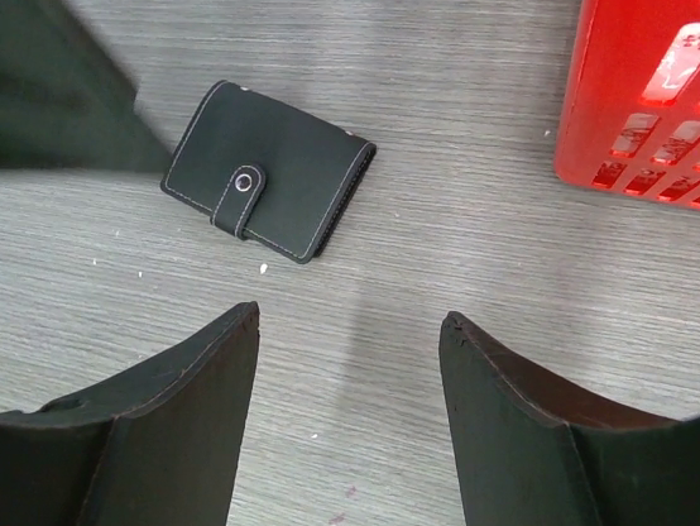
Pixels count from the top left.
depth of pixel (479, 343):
112mm
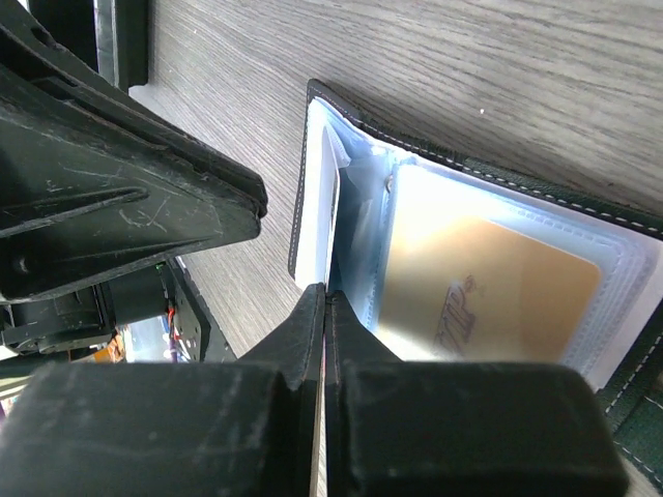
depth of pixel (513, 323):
105mm
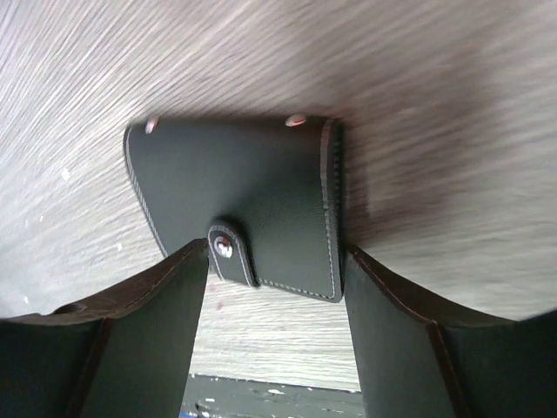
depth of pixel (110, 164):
201mm
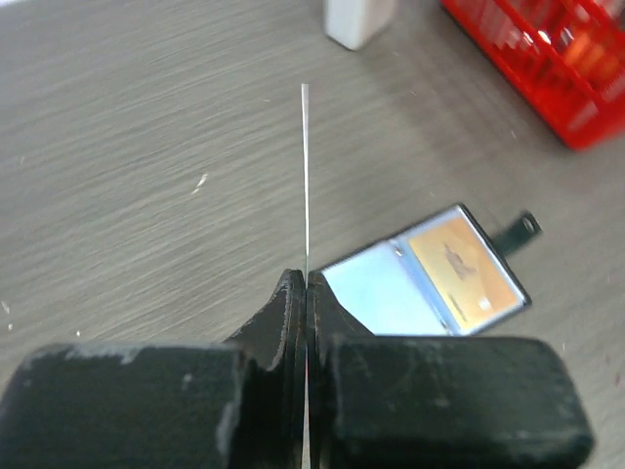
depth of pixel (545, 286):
318mm
